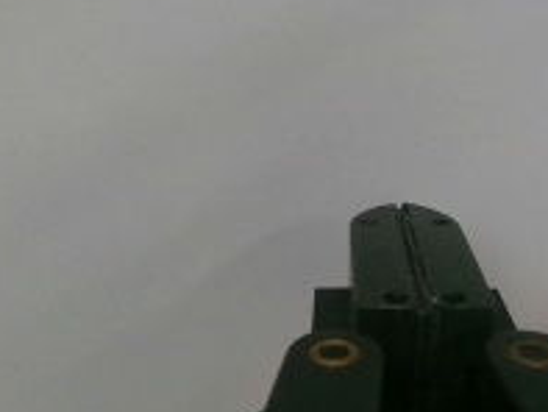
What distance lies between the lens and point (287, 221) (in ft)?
0.42

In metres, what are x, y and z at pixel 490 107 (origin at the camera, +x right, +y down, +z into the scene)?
(0.049, -0.022, 0.132)

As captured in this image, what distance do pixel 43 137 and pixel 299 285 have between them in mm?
75

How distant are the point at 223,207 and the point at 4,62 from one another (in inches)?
3.05

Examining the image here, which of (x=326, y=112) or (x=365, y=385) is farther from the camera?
(x=326, y=112)

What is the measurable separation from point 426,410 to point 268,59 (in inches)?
3.96

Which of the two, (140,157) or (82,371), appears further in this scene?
(140,157)

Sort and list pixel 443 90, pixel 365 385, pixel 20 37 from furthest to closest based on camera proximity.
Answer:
pixel 20 37 → pixel 443 90 → pixel 365 385

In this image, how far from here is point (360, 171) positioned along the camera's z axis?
0.13m

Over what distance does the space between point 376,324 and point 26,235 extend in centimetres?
9.5

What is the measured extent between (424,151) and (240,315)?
5.3 centimetres

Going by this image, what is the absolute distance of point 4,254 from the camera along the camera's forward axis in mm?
139

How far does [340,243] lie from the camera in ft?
0.41

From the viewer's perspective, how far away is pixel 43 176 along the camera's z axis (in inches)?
5.77

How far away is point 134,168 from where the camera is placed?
5.62 inches

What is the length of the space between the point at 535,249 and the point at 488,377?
0.06m

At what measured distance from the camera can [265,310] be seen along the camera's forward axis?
0.12 meters

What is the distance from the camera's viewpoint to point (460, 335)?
7.2 cm

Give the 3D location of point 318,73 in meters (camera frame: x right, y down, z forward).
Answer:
(0.011, -0.032, 0.145)

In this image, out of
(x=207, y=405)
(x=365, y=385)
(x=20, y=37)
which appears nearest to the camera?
(x=365, y=385)

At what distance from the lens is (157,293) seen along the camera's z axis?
12.7cm

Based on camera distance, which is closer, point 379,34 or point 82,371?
point 82,371

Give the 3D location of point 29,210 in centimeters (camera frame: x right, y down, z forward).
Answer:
(-5.5, 0.1, 14.3)
